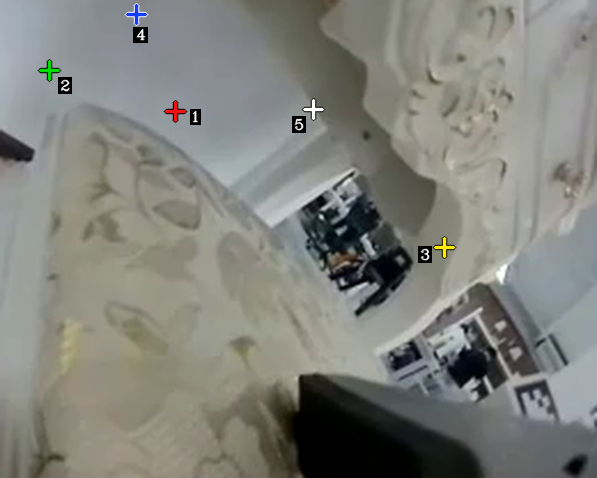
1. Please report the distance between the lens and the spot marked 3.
about 390 millimetres
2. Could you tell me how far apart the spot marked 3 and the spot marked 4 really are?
about 511 millimetres
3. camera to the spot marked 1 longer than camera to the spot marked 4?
yes
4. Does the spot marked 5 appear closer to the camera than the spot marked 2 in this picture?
no
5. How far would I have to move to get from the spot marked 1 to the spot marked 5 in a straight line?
about 291 millimetres
